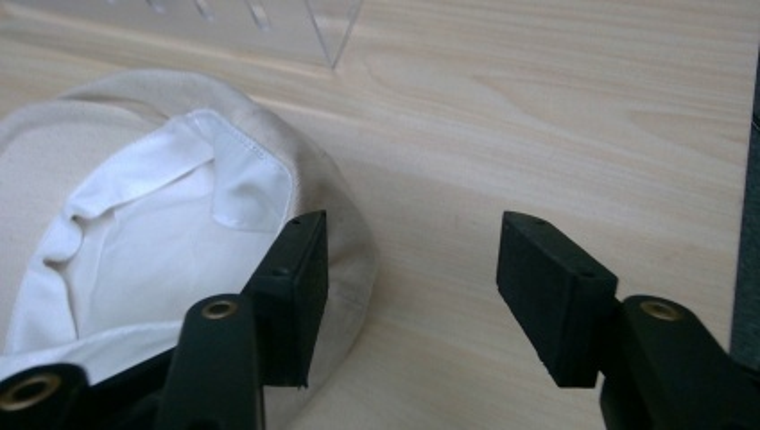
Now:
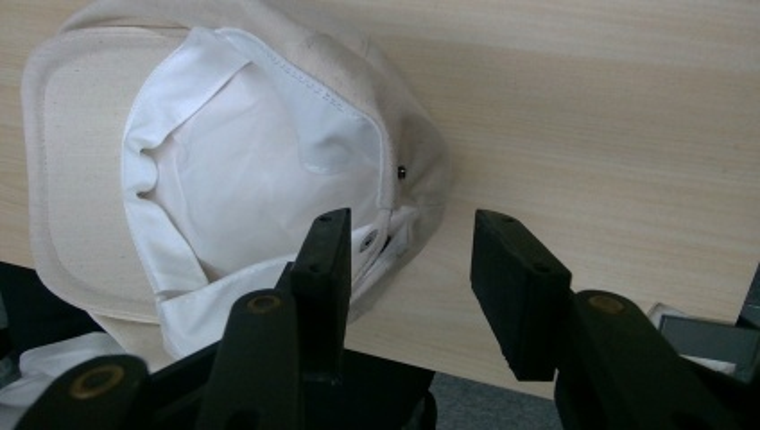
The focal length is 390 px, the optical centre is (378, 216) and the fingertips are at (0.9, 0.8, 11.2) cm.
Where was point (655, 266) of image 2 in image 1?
out of view
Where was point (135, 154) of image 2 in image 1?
[65, 221]
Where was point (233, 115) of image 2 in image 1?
[182, 201]
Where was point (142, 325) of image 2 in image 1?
out of view
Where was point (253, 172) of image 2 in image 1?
[182, 260]
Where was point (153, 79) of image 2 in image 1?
[118, 157]
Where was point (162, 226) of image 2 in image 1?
[54, 303]
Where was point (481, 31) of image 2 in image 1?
[429, 167]
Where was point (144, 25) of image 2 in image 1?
[129, 108]
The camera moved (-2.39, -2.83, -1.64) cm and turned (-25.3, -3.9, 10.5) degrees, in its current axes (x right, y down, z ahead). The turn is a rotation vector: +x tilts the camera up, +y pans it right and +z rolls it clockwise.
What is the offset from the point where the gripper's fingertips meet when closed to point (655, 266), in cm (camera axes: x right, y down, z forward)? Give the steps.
Same point in image 1: out of view, so can't triangulate
Estimated depth ≈ 20.1 cm
Right of the camera = (x - centre x) * depth / focal length = (655 - 378) * 20.1 / 390 = 14.3 cm
Down from the camera = (y - centre y) * depth / focal length = (266 - 216) * 20.1 / 390 = 2.6 cm
From the fingertips = (right, down, depth) - fingertips = (14.3, 2.6, 20.1) - (0.9, 0.8, 11.2) = (13.4, 1.8, 8.9) cm
Is that point where the fingertips would close? no
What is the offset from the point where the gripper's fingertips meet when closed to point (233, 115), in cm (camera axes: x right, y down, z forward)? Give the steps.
Same point in image 1: (182, 201)
Lens distortion: small
With the camera's turn undone = (182, 201) rotated by (25.3, 3.9, -10.5) degrees = (181, 57)
Disparity in y = 57 - 115 = -58 px
Pixels from centre = 57 - 216 = -159 px
Depth = (focal length * move down - pixels from centre * move ahead) / disparity = (390 * (-2.83) - (-159) * (-1.64)) / (-58) = (-1103.7 - 260.76) / (-58) = -1364.46 / (-58) = 23.5 cm
Right of the camera = (x - centre x) * depth / focal length = (233 - 378) * 23.5 / 390 = -8.7 cm
Down from the camera = (y - centre y) * depth / focal length = (115 - 216) * 23.5 / 390 = -6.1 cm
From the fingertips = (right, down, depth) - fingertips = (-8.7, -6.1, 23.5) - (0.9, 0.8, 11.2) = (-9.6, -6.9, 12.3) cm
Is that point where the fingertips would close? no
